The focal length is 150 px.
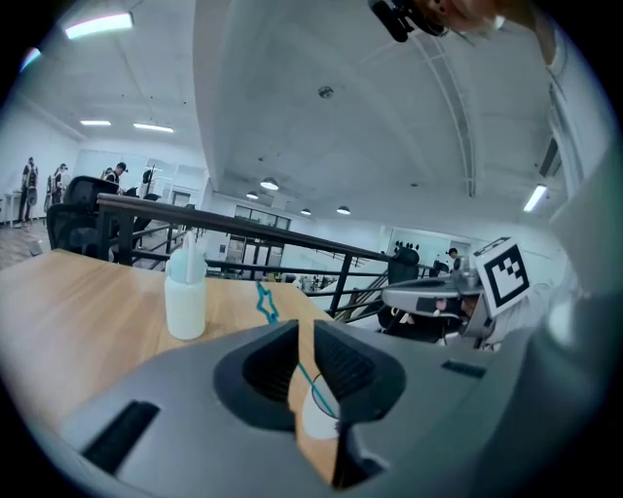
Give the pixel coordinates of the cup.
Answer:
(318, 415)

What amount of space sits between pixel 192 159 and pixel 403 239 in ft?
26.835

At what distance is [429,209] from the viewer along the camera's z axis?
4092mm

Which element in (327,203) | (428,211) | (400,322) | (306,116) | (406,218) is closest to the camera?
(400,322)

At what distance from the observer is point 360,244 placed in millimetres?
5927

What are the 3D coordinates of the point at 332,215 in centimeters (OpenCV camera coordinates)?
(103.2, -156.5, 685.7)

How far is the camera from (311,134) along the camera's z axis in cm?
303.5

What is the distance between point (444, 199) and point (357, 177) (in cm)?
304.8

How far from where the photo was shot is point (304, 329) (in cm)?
39.4

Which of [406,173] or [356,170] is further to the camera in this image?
[356,170]

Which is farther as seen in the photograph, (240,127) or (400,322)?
(240,127)

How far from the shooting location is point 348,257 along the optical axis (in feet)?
3.790

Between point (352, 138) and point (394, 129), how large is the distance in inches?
38.32

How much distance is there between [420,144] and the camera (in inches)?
93.65

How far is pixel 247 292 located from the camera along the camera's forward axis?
1.703ft

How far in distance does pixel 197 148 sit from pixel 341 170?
14.719 ft

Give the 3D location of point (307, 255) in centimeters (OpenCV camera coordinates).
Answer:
(-18.0, 35.4, 715.5)

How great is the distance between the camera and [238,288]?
52.8 centimetres
